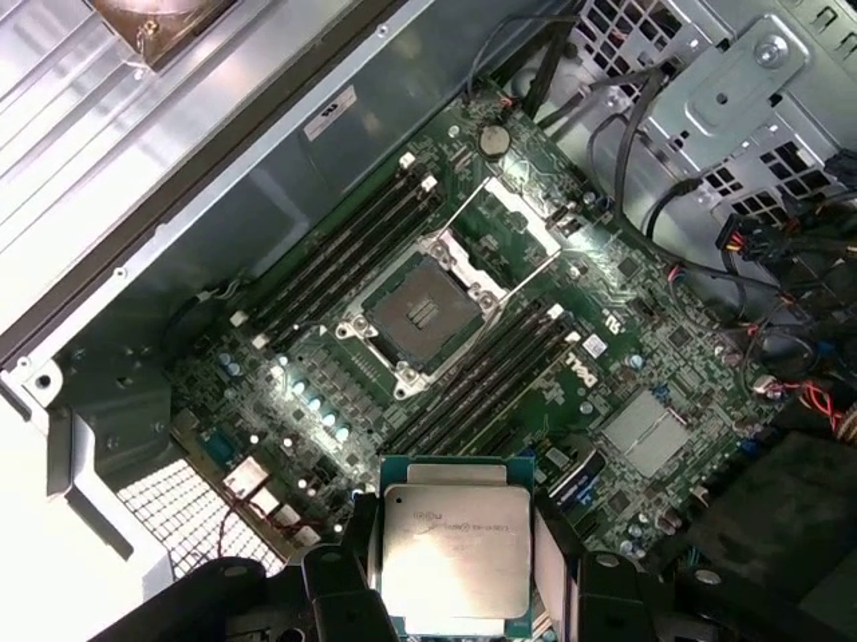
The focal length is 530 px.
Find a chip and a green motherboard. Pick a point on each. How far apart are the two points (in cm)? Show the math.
Chip: at (426, 310), depth ≈ 34.9 cm
Green motherboard: at (469, 310), depth ≈ 34.9 cm
Difference across the image ≈ 2.8 cm
Depth difference = 34.9 − 34.9 = 0.0 cm
Total distance = √(difference across the image² + depth difference²) = √(2.8² + 0.0²) = 2.8 cm
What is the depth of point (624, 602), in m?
0.09
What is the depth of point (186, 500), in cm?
28.0
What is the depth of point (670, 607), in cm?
10.3
